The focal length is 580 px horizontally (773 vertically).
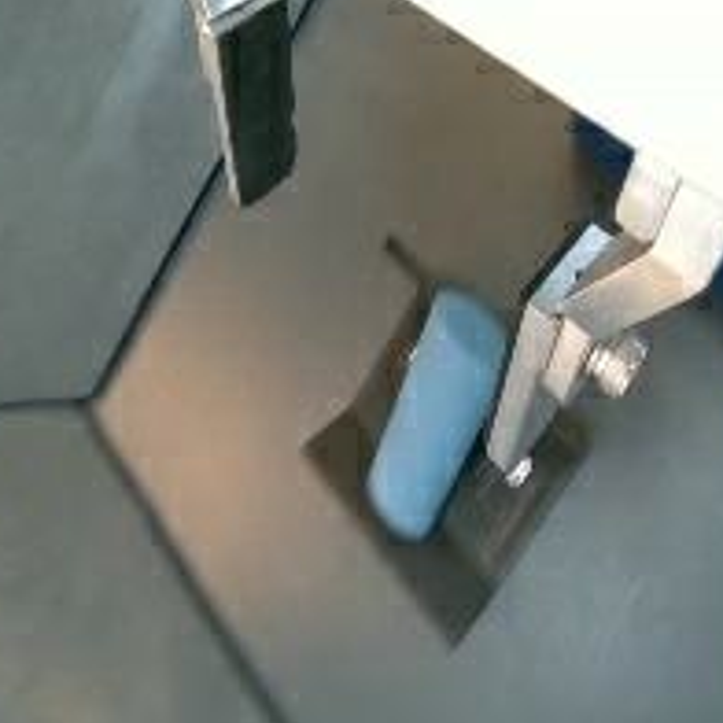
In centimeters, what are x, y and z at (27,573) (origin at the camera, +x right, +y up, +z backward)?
(-22.5, -10.7, -37.5)

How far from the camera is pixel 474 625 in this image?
0.326 meters

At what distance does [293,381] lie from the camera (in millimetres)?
384

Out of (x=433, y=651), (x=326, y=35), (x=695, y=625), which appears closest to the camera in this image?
(x=695, y=625)

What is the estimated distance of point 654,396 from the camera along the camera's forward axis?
12.01 inches

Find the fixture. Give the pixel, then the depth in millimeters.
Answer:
(477, 562), 322 millimeters

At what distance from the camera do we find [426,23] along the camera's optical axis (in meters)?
0.375

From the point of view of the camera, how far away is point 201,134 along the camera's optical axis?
410 millimetres

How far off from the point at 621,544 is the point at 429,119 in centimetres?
21.9

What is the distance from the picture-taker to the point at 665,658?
29.0 centimetres

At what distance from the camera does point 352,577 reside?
35.5cm

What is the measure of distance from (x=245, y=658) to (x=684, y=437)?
283 mm

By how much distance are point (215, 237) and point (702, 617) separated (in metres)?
0.348

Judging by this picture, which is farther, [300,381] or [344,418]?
[300,381]

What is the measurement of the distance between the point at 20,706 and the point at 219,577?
131mm

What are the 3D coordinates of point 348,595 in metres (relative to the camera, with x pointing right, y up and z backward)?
(-0.008, -0.110, -0.355)

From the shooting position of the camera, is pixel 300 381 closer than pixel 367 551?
No

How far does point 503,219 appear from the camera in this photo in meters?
0.344
